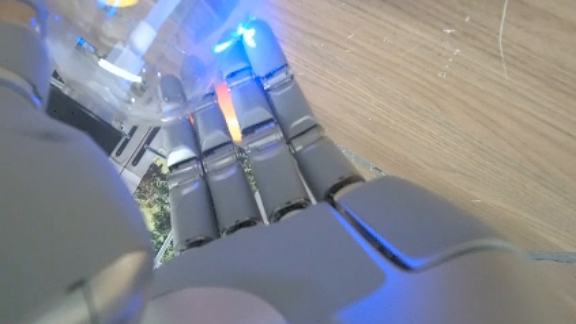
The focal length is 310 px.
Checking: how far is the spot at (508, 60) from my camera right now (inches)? ~8.2 in
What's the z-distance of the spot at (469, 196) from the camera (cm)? ~36.2 cm
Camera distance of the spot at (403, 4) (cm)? ~20.7 cm
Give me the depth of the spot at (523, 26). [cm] ~18.8 cm
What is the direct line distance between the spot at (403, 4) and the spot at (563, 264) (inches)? ~13.0 in
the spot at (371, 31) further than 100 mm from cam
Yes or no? yes
